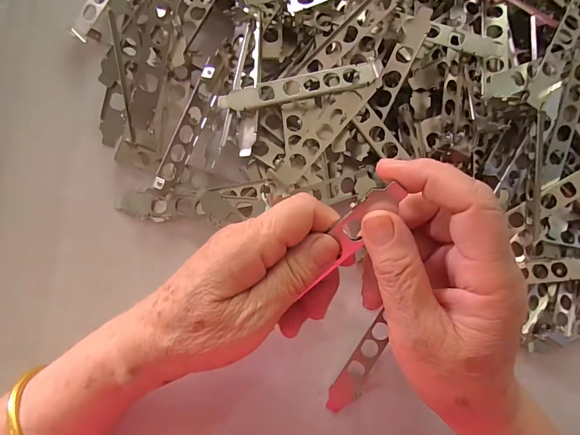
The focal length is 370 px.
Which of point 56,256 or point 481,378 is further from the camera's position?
point 56,256

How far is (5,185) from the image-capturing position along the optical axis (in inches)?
10.61

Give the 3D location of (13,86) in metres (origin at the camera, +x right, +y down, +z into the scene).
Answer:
(-0.209, -0.099, 0.276)

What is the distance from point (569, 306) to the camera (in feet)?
0.987

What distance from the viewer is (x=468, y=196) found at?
0.551ft

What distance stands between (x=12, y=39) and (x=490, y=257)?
1.200 feet

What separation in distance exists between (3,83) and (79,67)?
0.053 meters

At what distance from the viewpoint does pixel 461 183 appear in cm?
17.0

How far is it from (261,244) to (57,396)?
0.446ft

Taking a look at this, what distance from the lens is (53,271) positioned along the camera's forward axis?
0.268 metres

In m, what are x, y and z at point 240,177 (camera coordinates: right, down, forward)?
(-0.039, -0.032, 0.292)

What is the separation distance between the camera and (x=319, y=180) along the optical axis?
281 mm

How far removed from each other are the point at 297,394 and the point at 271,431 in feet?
0.106

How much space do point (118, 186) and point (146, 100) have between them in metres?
0.070

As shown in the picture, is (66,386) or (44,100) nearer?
(66,386)

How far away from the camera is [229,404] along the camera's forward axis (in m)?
0.268

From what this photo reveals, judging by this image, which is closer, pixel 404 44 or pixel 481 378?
pixel 481 378

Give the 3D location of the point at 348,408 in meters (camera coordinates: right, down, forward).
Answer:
(0.045, 0.147, 0.280)

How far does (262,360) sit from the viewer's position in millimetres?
276

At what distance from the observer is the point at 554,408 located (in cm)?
30.2
